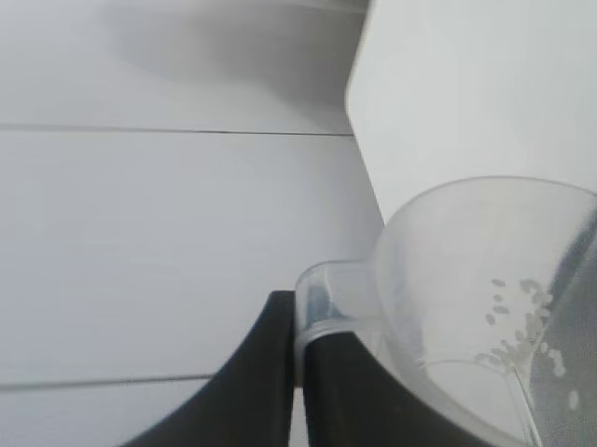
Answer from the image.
> Depth estimate for the spot at pixel x=75, y=400, please.
48 cm
> For this image, determine the depth of the spot at pixel x=90, y=112.
66 cm
> Now find how far the spot at pixel x=9, y=293 is from the spot at pixel x=75, y=400.
14 cm
> is the camera less than 40 cm away from the spot at pixel x=287, y=115
no
> What distance is the spot at pixel x=500, y=39 from the camera at?
31 cm
> Which is nearer in depth, the spot at pixel x=137, y=258 or the spot at pixel x=277, y=80?
the spot at pixel x=137, y=258
> The spot at pixel x=500, y=39 and the spot at pixel x=90, y=112: distance?
55 cm
> If I'm looking through this camera, how far away is the spot at pixel x=9, y=293?
53 cm
